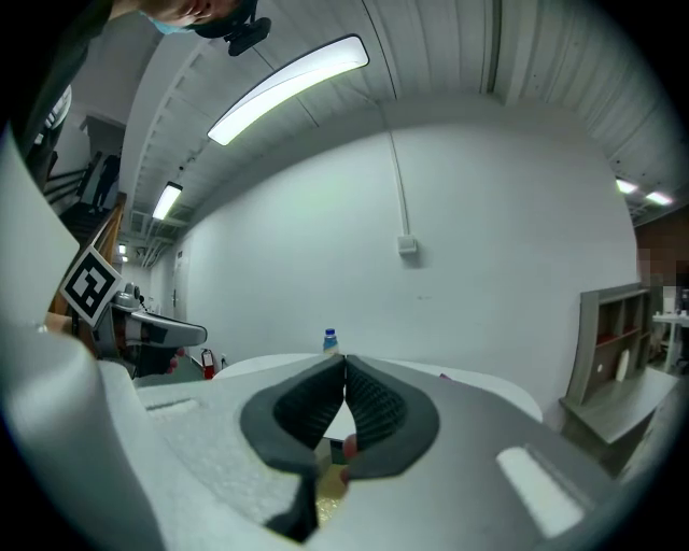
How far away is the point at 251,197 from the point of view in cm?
147.4

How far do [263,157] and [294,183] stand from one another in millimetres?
809

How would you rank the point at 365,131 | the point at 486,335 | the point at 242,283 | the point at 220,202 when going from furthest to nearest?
the point at 220,202 → the point at 242,283 → the point at 365,131 → the point at 486,335

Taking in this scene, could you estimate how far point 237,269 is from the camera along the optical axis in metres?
1.43

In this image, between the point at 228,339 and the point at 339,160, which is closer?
the point at 339,160

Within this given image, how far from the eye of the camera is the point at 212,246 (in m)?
1.74

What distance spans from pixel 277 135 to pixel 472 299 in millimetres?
2094

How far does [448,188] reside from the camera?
30.32 inches

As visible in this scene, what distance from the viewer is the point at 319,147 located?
3.859 ft

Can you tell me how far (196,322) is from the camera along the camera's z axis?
1.84m

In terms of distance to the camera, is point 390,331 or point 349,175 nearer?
point 390,331

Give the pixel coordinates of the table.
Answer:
(474, 380)

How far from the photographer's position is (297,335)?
3.516 feet

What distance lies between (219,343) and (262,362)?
1293 millimetres

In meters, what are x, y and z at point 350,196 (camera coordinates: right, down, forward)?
(0.033, -0.518, 1.010)

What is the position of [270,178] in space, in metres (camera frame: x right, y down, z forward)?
(-0.732, -0.953, 1.378)

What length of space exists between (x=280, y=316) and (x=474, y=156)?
170.6 centimetres

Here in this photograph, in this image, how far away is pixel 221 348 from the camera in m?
1.50
